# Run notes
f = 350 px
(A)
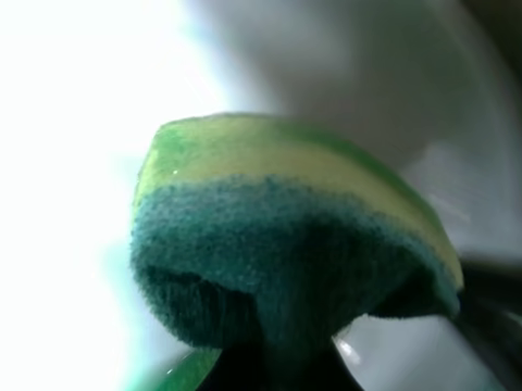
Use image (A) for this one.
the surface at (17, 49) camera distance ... 0.064m
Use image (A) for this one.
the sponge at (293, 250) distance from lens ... 0.065m
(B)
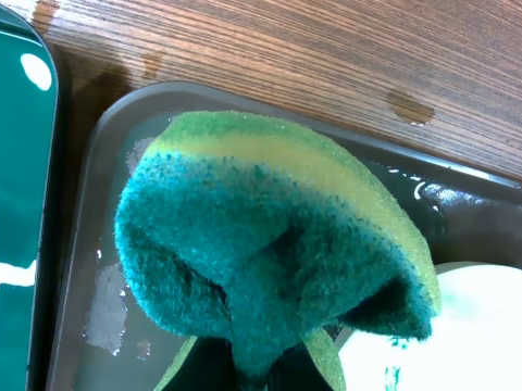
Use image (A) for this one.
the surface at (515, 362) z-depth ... 0.096m
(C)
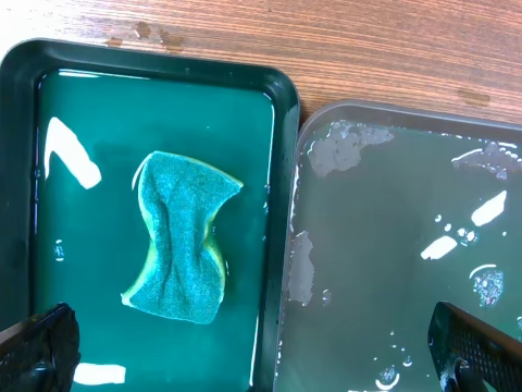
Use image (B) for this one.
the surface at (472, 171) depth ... 0.216m
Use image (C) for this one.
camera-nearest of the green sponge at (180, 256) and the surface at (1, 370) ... the surface at (1, 370)
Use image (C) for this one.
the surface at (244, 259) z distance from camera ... 0.281m
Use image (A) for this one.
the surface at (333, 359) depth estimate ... 0.063m
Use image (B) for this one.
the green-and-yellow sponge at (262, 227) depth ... 0.062m
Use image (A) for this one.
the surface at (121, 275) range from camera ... 0.088m
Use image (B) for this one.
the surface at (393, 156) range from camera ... 0.203m
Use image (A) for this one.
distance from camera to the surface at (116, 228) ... 0.082m
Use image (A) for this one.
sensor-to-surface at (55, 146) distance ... 0.072m
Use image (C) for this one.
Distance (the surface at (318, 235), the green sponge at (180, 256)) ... 0.115m
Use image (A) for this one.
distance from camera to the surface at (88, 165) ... 0.075m
